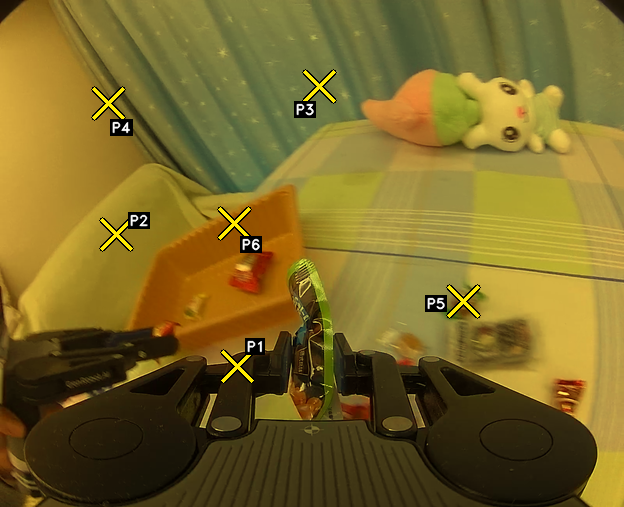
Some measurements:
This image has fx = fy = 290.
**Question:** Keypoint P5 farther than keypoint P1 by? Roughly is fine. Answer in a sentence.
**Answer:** The depth offset of keypoint P5 relative to keypoint P1 is 6 inches.

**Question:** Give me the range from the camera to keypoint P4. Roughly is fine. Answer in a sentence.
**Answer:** The z-distance from the camera to keypoint P4 is 39 inches.

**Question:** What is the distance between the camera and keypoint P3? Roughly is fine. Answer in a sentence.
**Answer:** From the viewpoint of this photo, keypoint P3 is 27 inches away.

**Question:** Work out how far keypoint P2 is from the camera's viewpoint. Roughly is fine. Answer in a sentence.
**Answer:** Keypoint P2 lies at roughly 40 inches from the camera.

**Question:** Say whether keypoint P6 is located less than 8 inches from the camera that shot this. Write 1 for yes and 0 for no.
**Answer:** 0

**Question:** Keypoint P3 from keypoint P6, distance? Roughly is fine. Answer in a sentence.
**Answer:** Taking depth into account, keypoint P3 and keypoint P6 are 20 inches apart.

